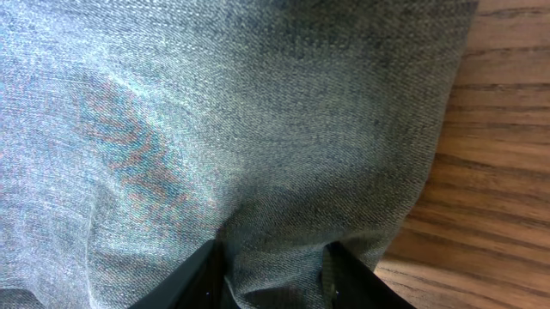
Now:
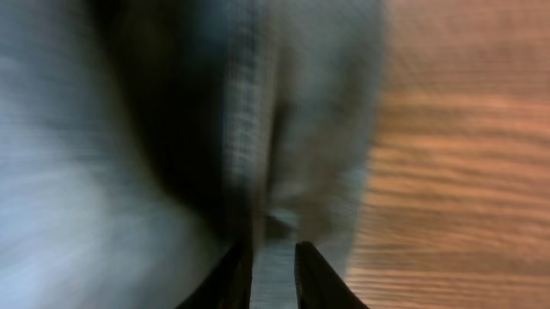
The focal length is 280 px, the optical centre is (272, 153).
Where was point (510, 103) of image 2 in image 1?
out of view
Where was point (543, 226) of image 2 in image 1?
out of view
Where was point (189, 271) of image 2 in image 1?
out of view
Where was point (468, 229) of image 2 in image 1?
out of view
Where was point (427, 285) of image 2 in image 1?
out of view
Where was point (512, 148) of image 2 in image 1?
out of view
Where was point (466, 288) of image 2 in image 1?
out of view
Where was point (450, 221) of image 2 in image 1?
out of view
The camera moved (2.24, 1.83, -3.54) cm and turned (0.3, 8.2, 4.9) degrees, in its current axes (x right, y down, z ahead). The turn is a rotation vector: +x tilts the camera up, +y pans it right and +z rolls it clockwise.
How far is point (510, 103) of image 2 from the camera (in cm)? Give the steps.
Same point in image 1: out of view, so can't triangulate
Depth ~ 10.7 cm
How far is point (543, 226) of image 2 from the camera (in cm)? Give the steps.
Same point in image 1: out of view, so can't triangulate
Depth ~ 12.1 cm
